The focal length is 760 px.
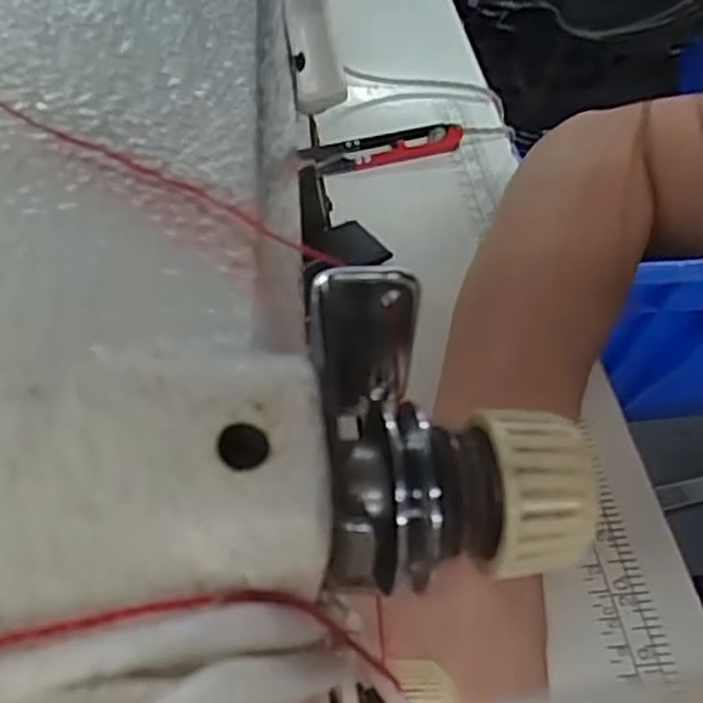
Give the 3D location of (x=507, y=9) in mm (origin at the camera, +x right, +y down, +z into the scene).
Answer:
(141, -310, 700)

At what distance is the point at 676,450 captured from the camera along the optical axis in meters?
1.112

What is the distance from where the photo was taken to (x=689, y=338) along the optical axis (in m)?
0.539

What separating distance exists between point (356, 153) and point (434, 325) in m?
0.122

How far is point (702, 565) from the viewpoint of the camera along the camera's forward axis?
3.964 feet

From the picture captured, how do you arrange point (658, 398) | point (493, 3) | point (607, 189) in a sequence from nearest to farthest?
point (607, 189)
point (658, 398)
point (493, 3)

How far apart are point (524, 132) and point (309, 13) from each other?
0.487 metres

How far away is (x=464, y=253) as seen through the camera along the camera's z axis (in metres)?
0.374

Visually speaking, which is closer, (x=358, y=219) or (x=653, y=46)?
(x=358, y=219)

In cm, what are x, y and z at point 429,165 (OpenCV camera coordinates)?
(4.3, -10.4, 42.7)

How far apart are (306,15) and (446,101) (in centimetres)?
11.2

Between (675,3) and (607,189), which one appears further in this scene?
(675,3)

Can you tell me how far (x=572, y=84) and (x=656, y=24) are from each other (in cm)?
9.3

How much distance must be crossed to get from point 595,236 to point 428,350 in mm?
88

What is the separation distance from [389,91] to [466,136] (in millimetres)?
55

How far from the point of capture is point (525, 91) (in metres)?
0.792

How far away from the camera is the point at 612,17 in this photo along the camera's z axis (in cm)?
73.9

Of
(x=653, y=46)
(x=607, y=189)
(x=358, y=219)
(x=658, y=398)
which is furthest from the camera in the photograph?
(x=653, y=46)

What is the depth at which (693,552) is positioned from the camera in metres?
1.204

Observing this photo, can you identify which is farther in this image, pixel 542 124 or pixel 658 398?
pixel 542 124

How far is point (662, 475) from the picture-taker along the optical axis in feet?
3.609

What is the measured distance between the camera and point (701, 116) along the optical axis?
32.2cm

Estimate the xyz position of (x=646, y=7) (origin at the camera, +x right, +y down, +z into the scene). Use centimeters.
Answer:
(27.8, -32.5, 73.8)
